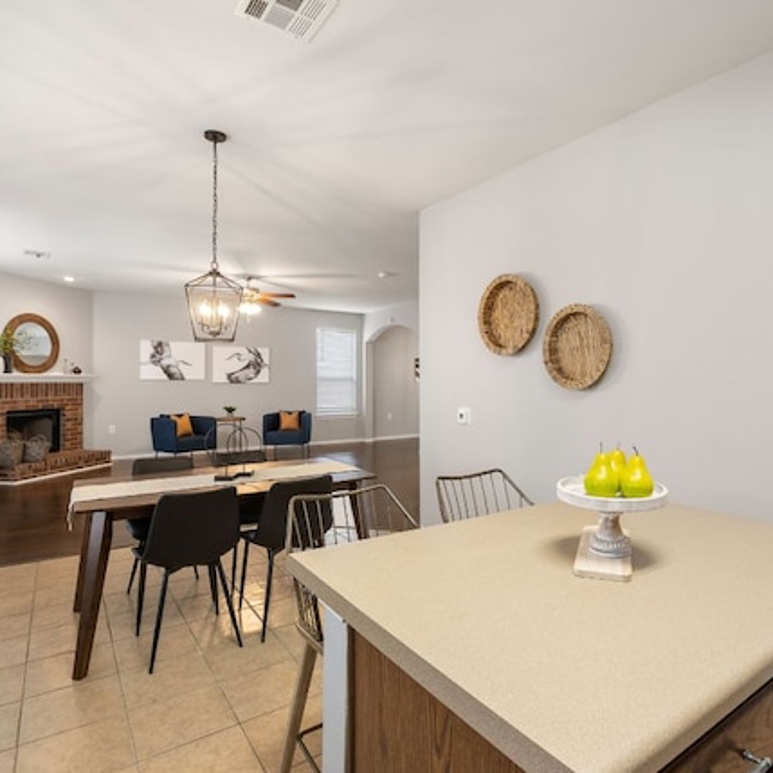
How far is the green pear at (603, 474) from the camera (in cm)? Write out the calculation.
Edge pixels: (601, 451), (601, 497)
Real size ≈ 10.2 cm
Size in the image = 497 - 451 = 46 px
Focal length ≈ 540 px
Distance from the camera = focal length × real size / size in the image = 540 × 10.2 / 46 = 119.7 cm
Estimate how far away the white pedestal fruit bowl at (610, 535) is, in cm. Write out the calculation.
Edge pixels: (555, 494), (669, 494)
Real size ≈ 25.2 cm
Size in the image = 669 - 555 = 114 px
Distance from the camera = focal length × real size / size in the image = 540 × 25.2 / 114 = 119.4 cm
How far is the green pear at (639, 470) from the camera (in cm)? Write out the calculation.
Edge pixels: (634, 447), (634, 498)
Real size ≈ 11.2 cm
Size in the image = 498 - 447 = 51 px
Distance from the camera = focal length × real size / size in the image = 540 × 11.2 / 51 = 118.6 cm
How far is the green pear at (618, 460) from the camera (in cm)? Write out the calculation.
Edge pixels: (612, 448), (621, 479)
Real size ≈ 7.4 cm
Size in the image = √((621 - 612)² + (479 - 448)²) = 32 px
Distance from the camera = focal length × real size / size in the image = 540 × 7.4 / 32 = 124.9 cm
